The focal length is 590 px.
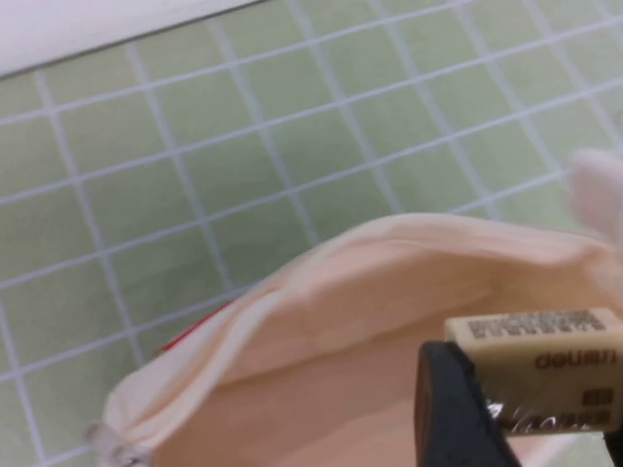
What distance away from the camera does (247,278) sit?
29.9 centimetres

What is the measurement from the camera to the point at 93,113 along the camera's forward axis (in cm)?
31.6

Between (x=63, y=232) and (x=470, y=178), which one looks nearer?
(x=63, y=232)

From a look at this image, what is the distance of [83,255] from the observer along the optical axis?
0.950ft

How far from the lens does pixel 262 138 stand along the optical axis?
0.329 meters

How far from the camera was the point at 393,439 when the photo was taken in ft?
0.858

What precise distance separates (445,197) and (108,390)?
0.662 feet

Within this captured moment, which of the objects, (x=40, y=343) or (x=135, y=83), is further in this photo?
(x=135, y=83)

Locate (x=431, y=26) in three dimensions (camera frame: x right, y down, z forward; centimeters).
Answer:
(7.8, -13.9, 37.5)

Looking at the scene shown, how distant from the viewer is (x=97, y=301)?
0.283 meters

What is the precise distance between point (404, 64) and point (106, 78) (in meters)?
0.173

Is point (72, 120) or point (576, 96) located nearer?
point (72, 120)

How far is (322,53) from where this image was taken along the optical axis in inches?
13.97

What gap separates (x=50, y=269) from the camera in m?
0.284

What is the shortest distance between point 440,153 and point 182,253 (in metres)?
0.158

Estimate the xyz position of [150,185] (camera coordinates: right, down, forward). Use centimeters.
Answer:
(-8.2, -3.2, 30.8)

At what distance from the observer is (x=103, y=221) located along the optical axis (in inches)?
11.70

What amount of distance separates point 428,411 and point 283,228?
22.9 centimetres

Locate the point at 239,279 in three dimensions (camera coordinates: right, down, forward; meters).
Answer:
(-0.034, 0.017, 0.299)

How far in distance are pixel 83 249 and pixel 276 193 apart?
102mm

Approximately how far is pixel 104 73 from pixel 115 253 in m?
0.105
